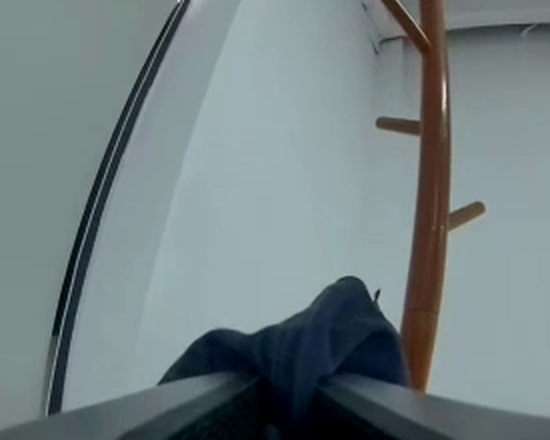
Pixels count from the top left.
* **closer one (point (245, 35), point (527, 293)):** point (245, 35)
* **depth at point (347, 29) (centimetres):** 110.9
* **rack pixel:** (431, 181)
